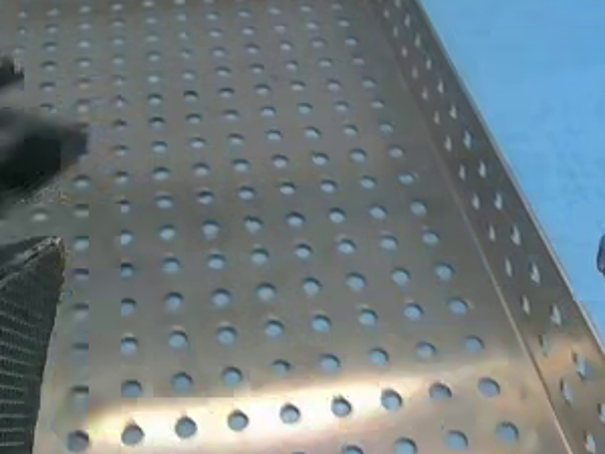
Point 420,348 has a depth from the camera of twenty-seven centimetres.
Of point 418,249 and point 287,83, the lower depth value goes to point 418,249.
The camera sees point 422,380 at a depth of twenty-six centimetres.
